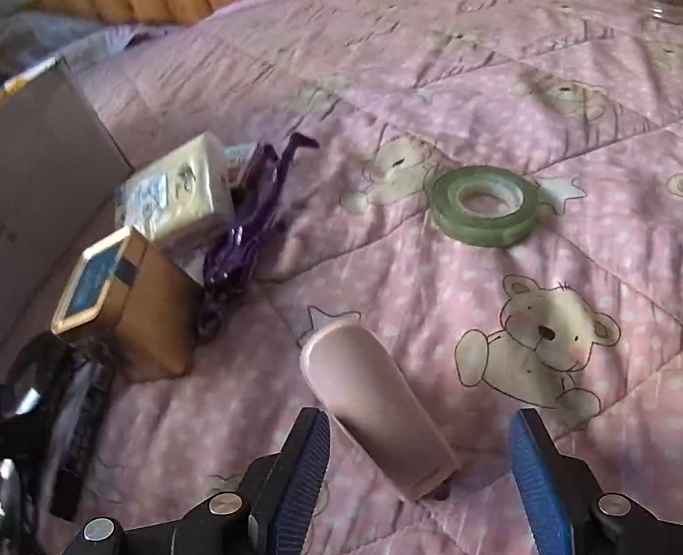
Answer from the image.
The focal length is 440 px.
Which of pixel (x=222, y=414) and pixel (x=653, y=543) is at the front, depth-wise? Pixel (x=653, y=543) sits closer.
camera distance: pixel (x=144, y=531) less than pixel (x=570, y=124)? yes
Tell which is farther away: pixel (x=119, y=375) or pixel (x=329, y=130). Pixel (x=329, y=130), by depth.
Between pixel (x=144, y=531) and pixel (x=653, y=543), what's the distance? Around 3.8 inches.
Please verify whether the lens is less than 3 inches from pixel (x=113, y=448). no
